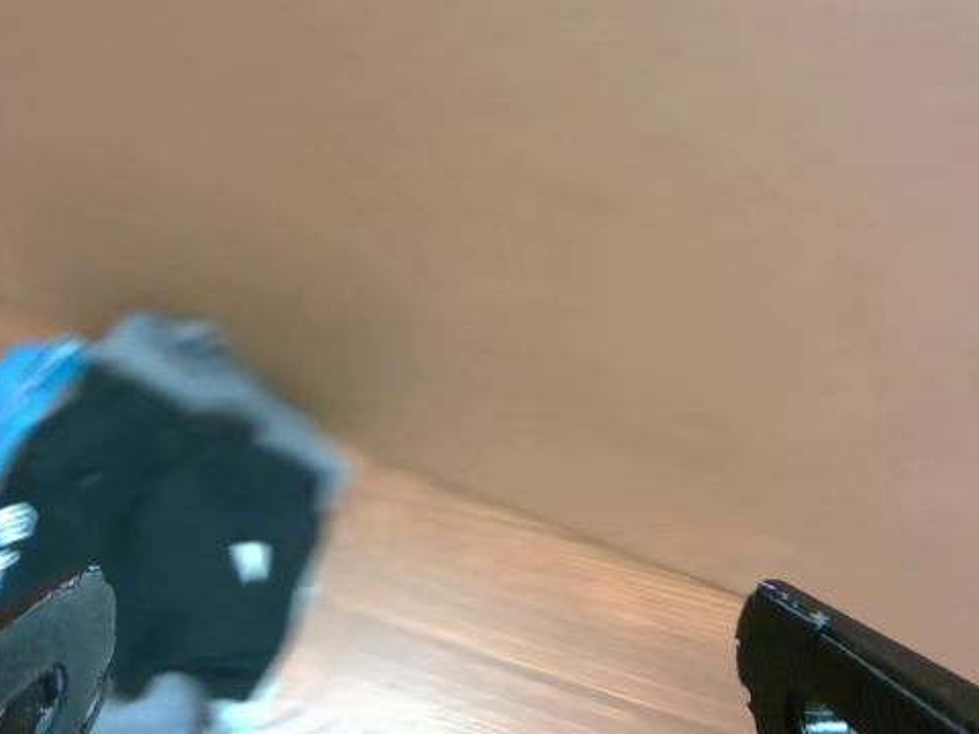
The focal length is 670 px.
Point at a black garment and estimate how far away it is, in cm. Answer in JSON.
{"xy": [149, 482], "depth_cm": 46.4}
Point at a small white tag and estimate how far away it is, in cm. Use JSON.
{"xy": [249, 553], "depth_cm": 48.6}
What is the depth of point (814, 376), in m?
0.508
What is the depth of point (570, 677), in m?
0.626
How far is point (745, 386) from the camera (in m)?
0.529
